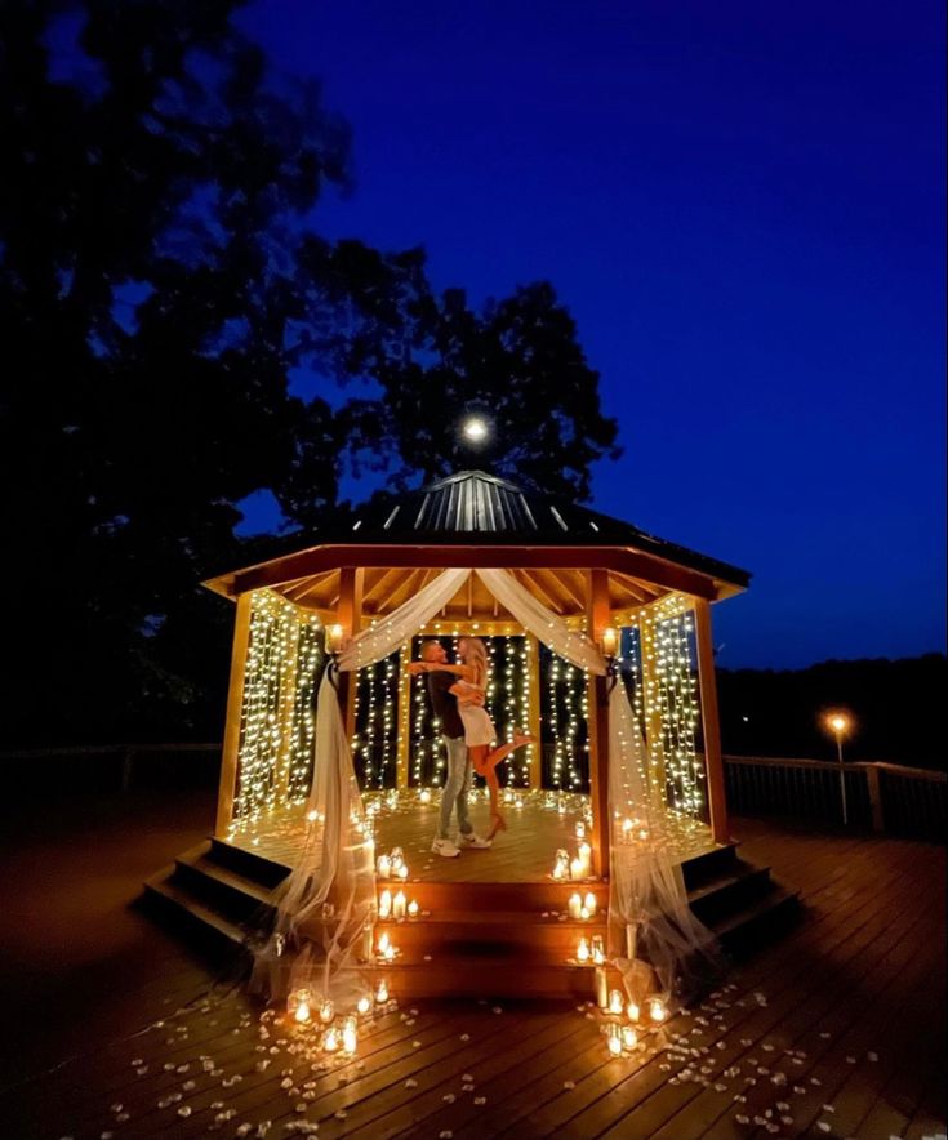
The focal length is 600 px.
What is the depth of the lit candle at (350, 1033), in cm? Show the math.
Opposite edges: (349, 1016), (349, 1054)
True size ≈ 20.0 cm
Size in the image = 1054 - 1016 = 38 px
Distance from the camera = focal length · true size / size in the image = 600 · 20.0 / 38 = 315.8 cm
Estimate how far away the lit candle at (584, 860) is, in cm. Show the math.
Opposite edges: (584, 842), (584, 878)
True size ≈ 27.1 cm
Size in the image = 878 - 842 = 36 px
Distance from the camera = focal length · true size / size in the image = 600 · 27.1 / 36 = 451.7 cm
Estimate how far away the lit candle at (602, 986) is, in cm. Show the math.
Opposite edges: (601, 966), (603, 1011)
True size ≈ 27.5 cm
Size in the image = √((603 - 601)² + (1011 - 966)²) = 45 px
Distance from the camera = focal length · true size / size in the image = 600 · 27.5 / 45 = 366.7 cm
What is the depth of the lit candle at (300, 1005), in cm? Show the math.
Opposite edges: (301, 989), (301, 1024)
True size ≈ 19.8 cm
Size in the image = 1024 - 989 = 35 px
Distance from the camera = focal length · true size / size in the image = 600 · 19.8 / 35 = 339.4 cm
